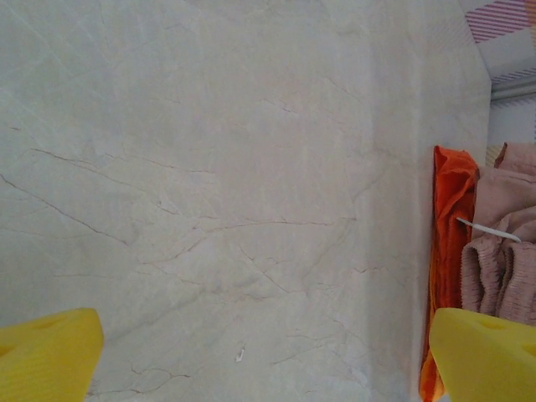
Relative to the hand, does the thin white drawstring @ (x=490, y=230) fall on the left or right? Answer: Right
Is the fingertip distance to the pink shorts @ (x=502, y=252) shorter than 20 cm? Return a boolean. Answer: False
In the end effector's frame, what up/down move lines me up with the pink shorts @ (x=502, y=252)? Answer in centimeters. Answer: Down 14.7 cm
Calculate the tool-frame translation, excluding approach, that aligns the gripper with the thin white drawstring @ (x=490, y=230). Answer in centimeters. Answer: Right 27.2 cm, down 13.0 cm
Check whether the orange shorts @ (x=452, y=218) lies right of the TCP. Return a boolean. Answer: True
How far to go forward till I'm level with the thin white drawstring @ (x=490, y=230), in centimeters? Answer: 26.7 cm
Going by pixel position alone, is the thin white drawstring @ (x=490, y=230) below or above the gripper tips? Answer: Above
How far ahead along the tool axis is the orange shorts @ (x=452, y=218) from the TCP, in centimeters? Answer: 30.6 cm
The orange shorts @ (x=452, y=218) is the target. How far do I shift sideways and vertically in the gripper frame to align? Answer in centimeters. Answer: Right 24.8 cm, down 13.4 cm
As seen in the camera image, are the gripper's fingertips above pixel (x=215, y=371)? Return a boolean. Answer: True
